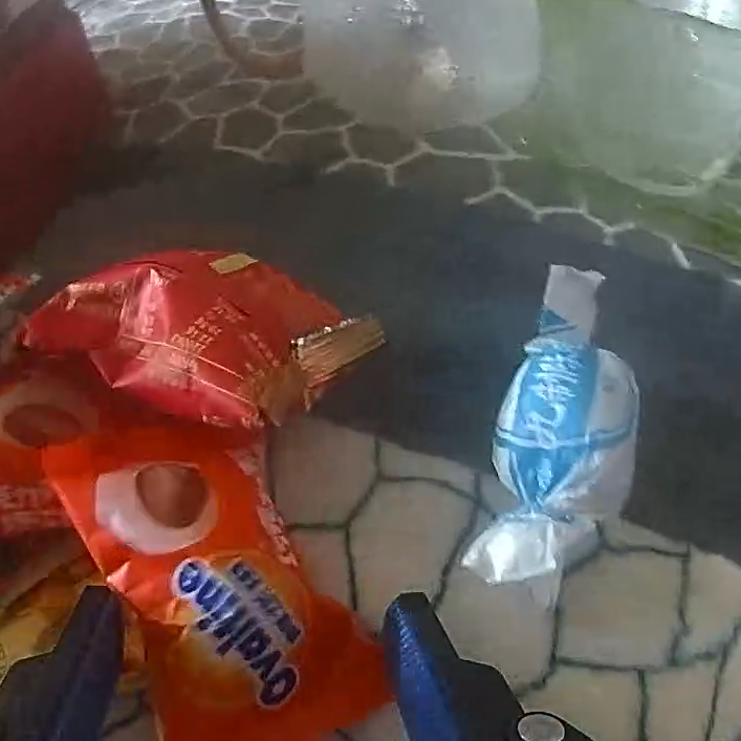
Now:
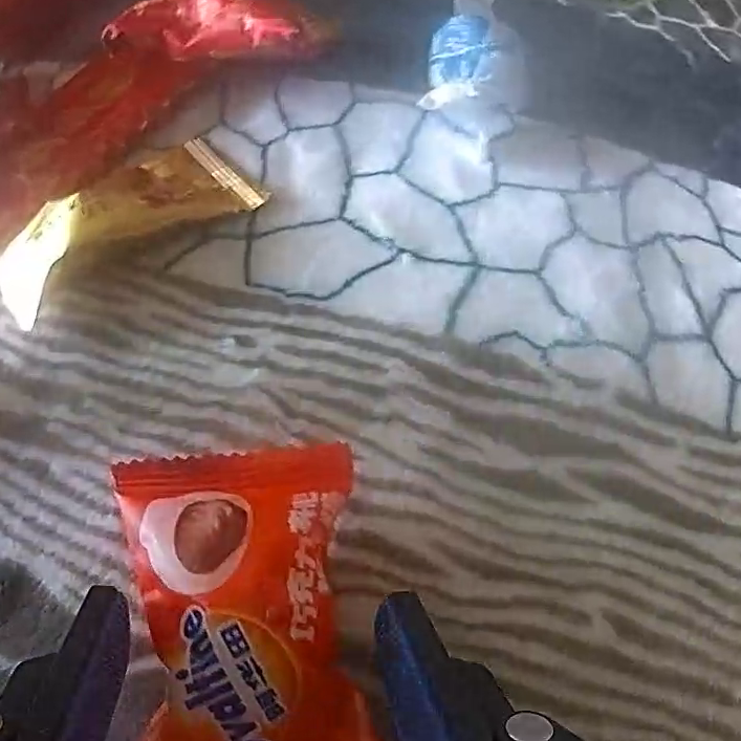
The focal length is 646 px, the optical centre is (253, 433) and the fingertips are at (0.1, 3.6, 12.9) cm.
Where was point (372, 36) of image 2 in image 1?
[423, 335]
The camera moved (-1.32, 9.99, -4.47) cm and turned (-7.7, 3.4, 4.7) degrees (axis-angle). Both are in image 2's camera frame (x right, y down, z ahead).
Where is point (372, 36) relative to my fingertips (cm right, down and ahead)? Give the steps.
In image 1: (423, 335)
Lens distortion: too large to triangulate
Depth ~ 21.1 cm
Right of the camera ~ 4.6 cm
Down from the camera ~ -15.3 cm
From the fingertips = (right, down, depth) - fingertips = (4.6, -15.3, 21.1) - (0.1, 3.6, 12.9) = (4.5, -18.9, 8.2) cm
Is that point where the fingertips would close? no
